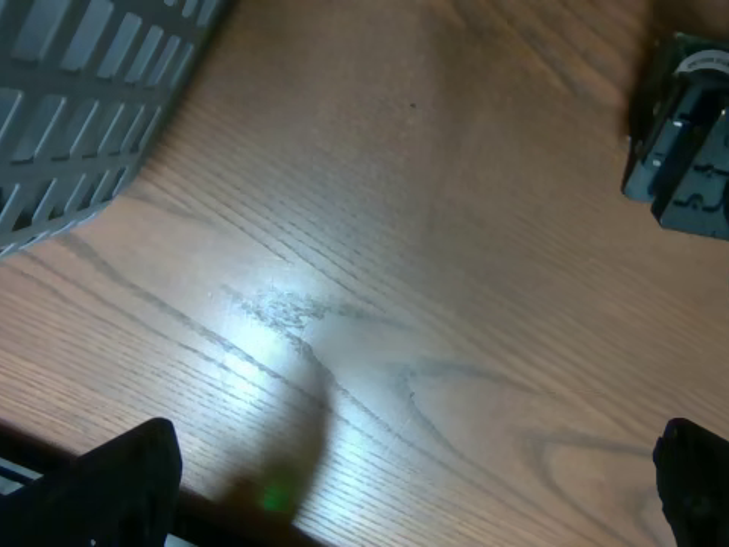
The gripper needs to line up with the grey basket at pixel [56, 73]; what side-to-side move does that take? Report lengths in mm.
Left: 116 mm.

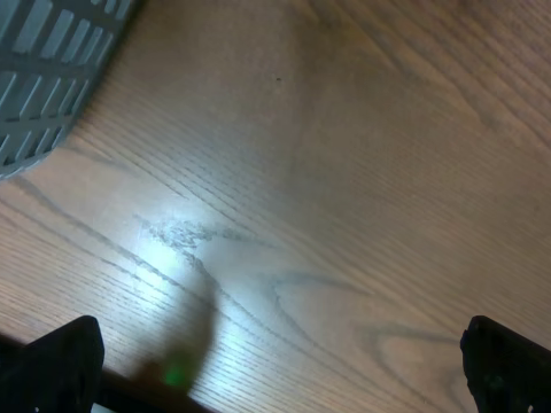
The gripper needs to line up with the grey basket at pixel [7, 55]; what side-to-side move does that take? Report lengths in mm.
Left: 115 mm.

